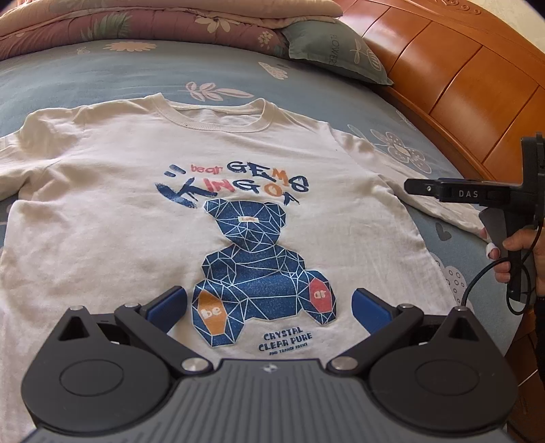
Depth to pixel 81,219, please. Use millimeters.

152 millimetres

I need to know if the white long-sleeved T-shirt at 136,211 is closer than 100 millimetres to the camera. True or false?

False

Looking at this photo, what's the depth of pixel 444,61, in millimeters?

595 millimetres

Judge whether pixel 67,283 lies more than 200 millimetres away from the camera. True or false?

False

